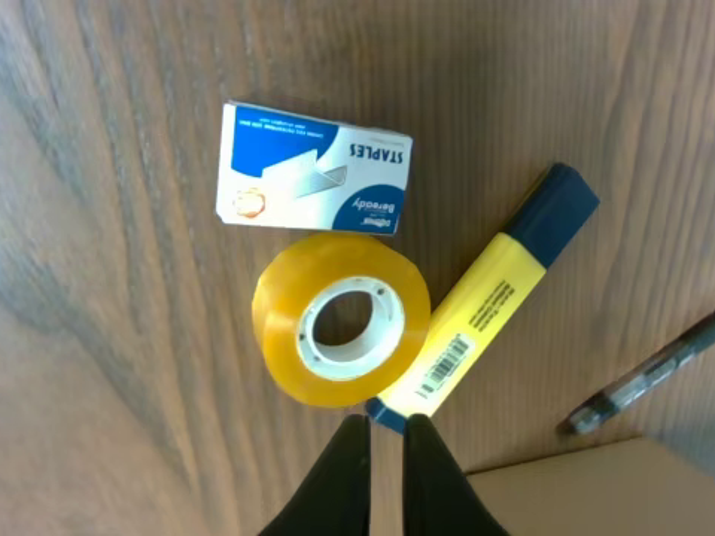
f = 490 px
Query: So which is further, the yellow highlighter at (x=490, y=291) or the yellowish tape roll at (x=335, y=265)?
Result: The yellow highlighter.
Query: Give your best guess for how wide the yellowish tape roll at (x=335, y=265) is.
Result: About 5.5 cm.
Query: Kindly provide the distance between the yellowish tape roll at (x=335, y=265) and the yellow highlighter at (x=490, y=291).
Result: About 6.1 cm.
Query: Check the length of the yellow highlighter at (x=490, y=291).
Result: About 11.4 cm.
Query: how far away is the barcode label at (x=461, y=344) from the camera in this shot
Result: About 17.4 cm.
